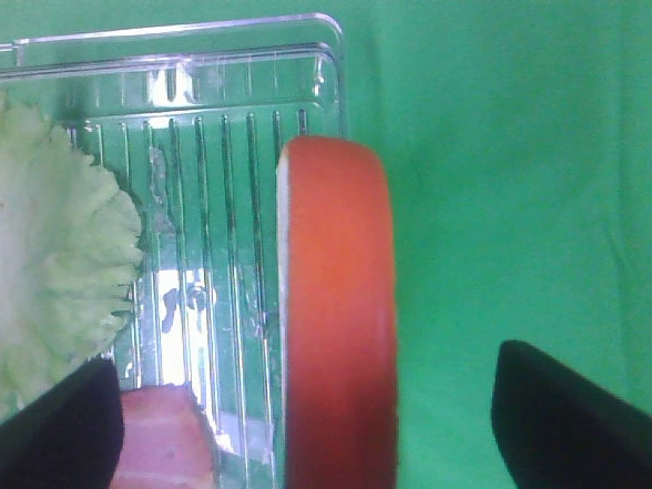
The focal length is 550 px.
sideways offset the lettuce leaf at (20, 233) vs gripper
left by 100 mm

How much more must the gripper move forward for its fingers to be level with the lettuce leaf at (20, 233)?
94 mm

